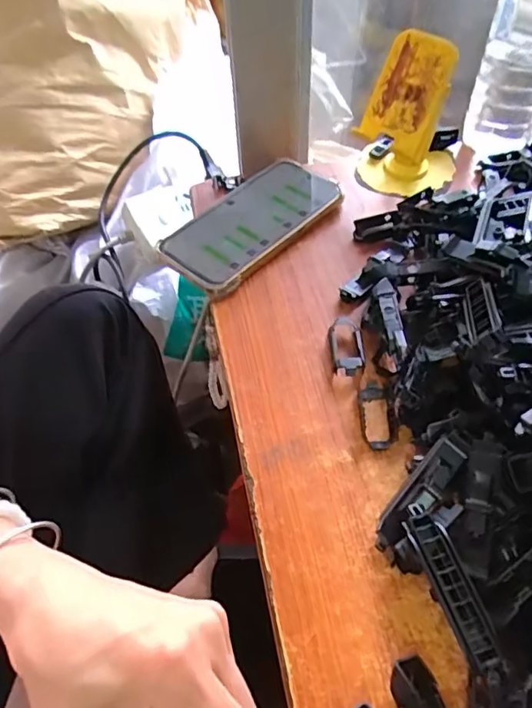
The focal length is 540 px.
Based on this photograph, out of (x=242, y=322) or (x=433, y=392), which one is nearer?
(x=433, y=392)

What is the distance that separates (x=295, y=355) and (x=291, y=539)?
0.134 meters

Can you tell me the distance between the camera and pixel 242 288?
439 millimetres

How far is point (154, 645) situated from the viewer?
19.3 centimetres

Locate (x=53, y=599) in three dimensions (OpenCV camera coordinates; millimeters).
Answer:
(-87, 101, 222)

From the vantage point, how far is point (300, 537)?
12.42 inches

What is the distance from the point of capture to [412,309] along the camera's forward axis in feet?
1.300

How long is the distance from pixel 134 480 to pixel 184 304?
0.221 m

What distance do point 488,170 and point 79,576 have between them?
1.532 feet

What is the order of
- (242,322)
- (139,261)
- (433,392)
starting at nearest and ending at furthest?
1. (433,392)
2. (242,322)
3. (139,261)

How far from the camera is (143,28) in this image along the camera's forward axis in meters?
0.625

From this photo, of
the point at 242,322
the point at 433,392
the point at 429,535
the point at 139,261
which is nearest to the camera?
the point at 429,535

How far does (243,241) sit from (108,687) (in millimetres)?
342

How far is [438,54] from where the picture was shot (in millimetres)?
438

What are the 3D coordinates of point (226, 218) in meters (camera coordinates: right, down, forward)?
(-0.035, -0.120, 0.479)

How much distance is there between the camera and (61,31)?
62.1cm

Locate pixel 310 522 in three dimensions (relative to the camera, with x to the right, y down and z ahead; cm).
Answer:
(2.6, 10.0, 32.0)

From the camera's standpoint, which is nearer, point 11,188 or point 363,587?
point 363,587

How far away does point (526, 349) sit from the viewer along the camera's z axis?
30.9cm

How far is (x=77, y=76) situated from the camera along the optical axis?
0.629m

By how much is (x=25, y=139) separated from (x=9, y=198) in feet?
0.252

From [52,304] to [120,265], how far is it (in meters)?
0.263

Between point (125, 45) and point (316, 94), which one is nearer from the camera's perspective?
point (125, 45)
